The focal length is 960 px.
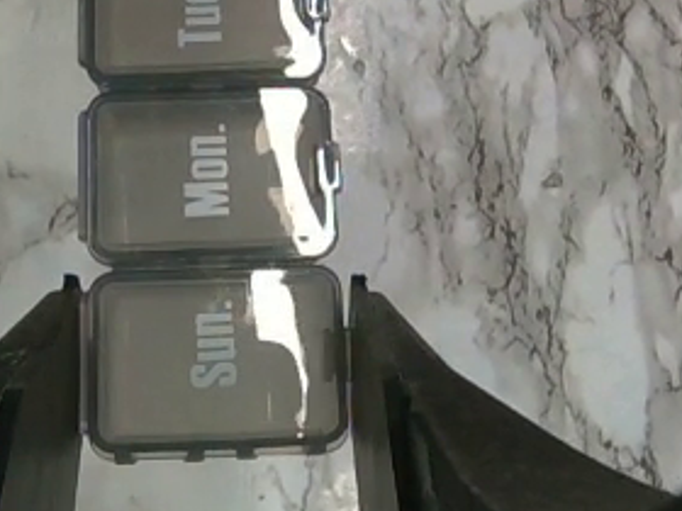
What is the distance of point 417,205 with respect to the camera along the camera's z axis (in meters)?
0.300

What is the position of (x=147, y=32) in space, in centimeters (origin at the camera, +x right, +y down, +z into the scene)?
(-3.1, -3.6, 14.9)

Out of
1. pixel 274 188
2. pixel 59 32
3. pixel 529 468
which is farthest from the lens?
pixel 59 32

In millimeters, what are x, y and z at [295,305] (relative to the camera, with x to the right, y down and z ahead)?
(-7, 7, 145)

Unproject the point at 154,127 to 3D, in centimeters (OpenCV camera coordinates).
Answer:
(-2.9, -2.0, 14.7)

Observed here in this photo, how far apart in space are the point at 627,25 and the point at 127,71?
207mm

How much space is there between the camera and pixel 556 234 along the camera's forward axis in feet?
1.001

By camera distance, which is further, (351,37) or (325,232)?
(351,37)

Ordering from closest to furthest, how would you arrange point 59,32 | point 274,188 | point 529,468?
point 529,468 → point 274,188 → point 59,32

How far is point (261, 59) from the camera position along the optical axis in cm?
15.0

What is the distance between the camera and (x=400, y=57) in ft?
0.983

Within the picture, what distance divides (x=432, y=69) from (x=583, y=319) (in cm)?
9.1

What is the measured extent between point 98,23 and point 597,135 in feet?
0.648

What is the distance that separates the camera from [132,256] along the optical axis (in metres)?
0.146

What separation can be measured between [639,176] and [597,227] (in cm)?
2.1

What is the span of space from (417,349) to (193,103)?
2.24 inches

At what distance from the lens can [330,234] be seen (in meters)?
0.148

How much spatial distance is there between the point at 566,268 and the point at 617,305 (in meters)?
0.020

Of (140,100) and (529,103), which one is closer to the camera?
(140,100)

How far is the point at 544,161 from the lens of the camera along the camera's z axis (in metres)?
0.305

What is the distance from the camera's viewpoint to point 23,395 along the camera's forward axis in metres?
0.103

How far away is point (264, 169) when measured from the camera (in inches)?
5.81

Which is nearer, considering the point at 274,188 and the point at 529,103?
the point at 274,188
